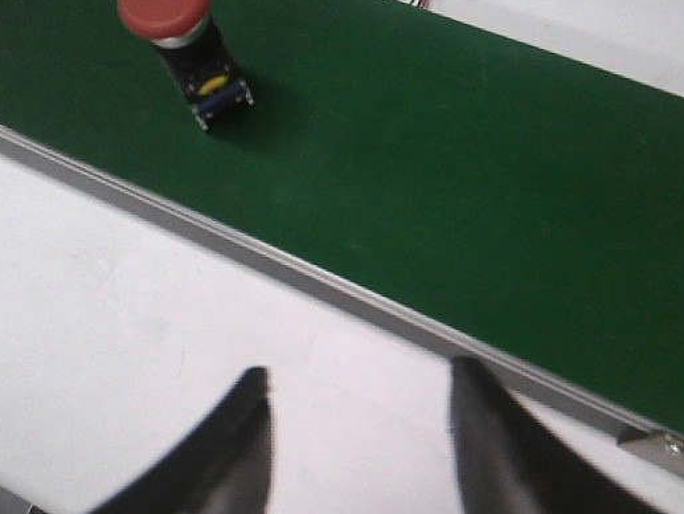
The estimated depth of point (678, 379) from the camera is 10.4 inches.
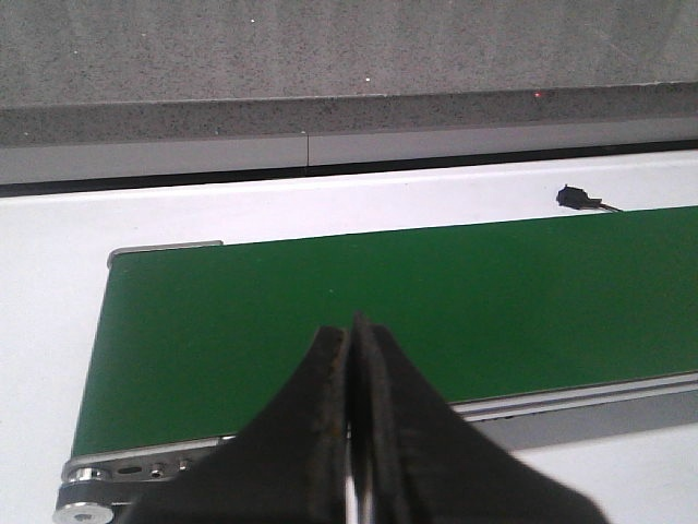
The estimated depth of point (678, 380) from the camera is 13.1 inches.
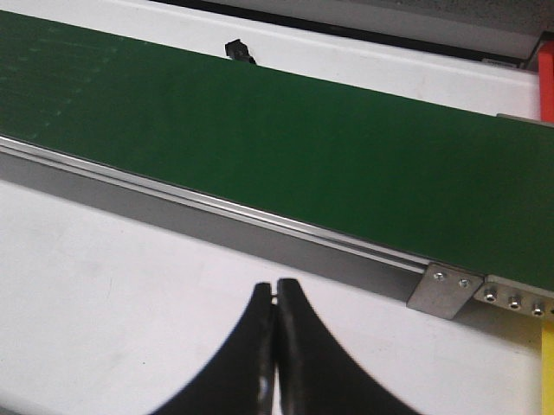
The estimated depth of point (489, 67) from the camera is 19.4 inches.
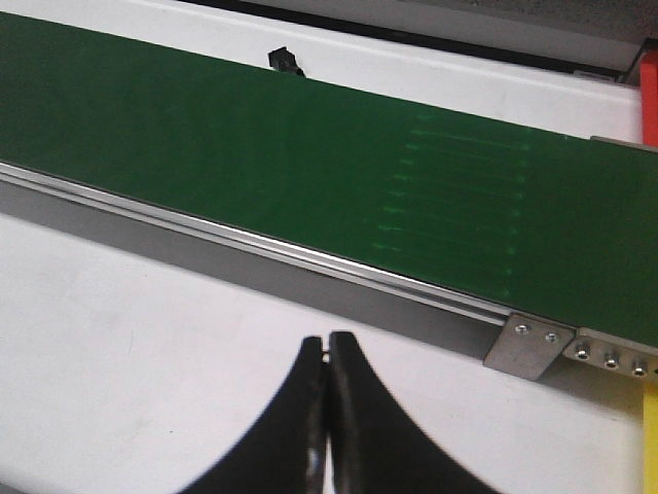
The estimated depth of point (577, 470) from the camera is 11.4 inches.
